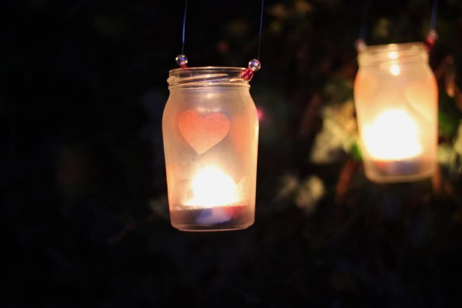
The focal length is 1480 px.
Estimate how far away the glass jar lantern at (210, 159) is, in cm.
99.5
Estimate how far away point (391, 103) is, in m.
1.14
